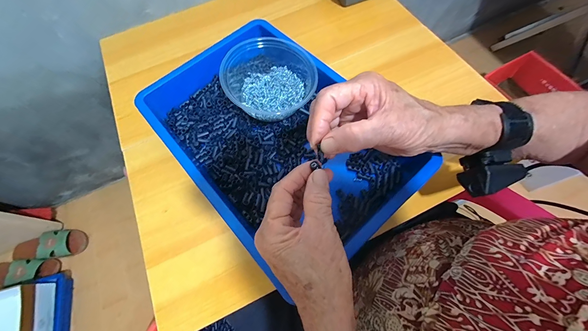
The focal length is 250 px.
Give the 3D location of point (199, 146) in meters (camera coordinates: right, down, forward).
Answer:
(-0.144, -0.028, 0.382)

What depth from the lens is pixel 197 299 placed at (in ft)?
1.023

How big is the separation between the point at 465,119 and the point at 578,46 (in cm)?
119.8

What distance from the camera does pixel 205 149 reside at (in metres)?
0.377

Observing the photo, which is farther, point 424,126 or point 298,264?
point 424,126

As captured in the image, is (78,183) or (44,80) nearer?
(44,80)

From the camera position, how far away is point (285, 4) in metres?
0.545

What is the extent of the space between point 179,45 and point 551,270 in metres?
0.629

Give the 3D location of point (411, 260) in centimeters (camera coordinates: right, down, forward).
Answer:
(14.4, 11.7, 30.5)

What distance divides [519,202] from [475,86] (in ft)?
0.641

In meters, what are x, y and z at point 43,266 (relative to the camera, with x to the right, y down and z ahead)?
(-0.786, 0.316, 0.781)

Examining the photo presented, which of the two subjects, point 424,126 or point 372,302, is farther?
point 372,302

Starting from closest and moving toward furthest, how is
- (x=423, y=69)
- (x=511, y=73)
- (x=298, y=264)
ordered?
1. (x=298, y=264)
2. (x=423, y=69)
3. (x=511, y=73)

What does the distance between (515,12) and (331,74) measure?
1.360m

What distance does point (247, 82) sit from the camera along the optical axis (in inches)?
15.97

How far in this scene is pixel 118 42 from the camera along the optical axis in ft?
1.665

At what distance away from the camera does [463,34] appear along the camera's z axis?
3.613 feet

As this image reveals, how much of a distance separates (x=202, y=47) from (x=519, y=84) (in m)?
1.014

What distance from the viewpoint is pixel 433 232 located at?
1.122 feet

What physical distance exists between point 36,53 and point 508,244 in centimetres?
82.5

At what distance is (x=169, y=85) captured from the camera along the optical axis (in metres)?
0.388

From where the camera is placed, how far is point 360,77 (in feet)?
0.708

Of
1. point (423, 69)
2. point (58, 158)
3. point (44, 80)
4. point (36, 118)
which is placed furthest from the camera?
point (58, 158)
